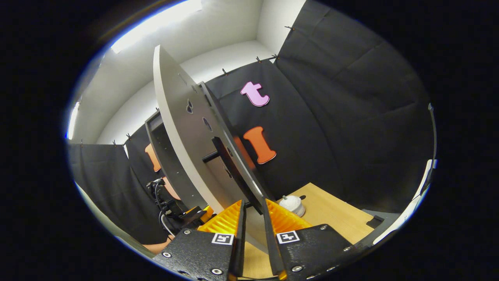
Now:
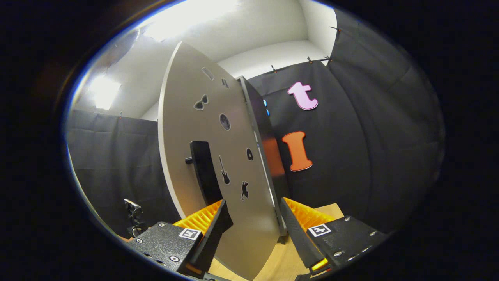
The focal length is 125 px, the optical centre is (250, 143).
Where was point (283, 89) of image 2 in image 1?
[236, 90]
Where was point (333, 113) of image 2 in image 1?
[285, 105]
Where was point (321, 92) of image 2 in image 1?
[271, 88]
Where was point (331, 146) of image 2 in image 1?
[289, 134]
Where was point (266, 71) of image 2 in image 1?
[217, 75]
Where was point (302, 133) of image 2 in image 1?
[260, 128]
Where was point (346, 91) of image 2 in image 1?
[295, 85]
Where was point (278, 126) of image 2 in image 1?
[237, 125]
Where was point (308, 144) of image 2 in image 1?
[268, 137]
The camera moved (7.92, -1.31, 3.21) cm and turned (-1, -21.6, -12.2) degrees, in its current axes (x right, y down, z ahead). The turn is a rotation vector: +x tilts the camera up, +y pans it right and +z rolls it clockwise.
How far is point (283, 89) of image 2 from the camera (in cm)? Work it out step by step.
Match in image 1: (236, 90)
Lens distortion: too large to triangulate
Estimated depth ≈ 83.6 cm
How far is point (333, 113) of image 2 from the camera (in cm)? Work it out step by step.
Match in image 1: (285, 105)
Lens distortion: too large to triangulate
Estimated depth ≈ 68.3 cm
